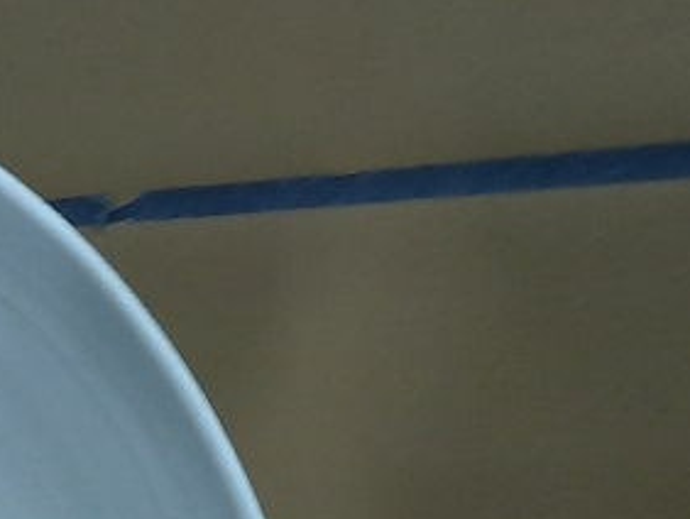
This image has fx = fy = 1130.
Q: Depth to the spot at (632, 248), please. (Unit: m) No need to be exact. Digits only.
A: 0.30
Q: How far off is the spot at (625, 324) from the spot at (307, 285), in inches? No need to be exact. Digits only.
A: 3
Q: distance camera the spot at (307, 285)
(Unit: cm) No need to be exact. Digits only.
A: 32
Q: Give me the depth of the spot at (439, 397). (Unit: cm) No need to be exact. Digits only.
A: 32
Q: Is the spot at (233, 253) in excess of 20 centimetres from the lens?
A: yes
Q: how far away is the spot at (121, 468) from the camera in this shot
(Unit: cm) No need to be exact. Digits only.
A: 17
